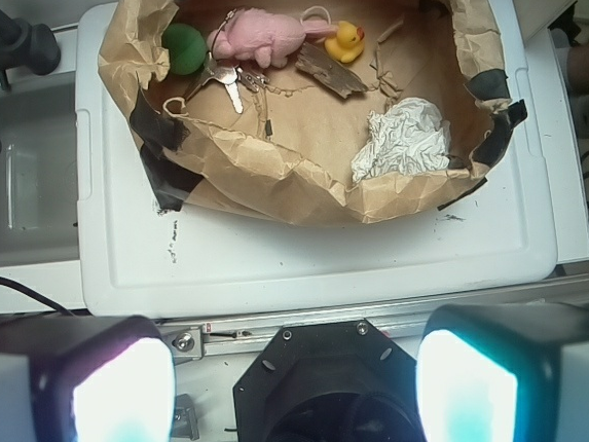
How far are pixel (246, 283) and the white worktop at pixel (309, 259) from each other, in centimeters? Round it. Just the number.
6

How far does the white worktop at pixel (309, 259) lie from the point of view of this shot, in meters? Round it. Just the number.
0.28

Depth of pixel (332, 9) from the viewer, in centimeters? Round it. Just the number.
29

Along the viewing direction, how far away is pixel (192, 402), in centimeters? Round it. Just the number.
28

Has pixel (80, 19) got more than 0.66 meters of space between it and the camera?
no

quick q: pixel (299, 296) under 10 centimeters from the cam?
no

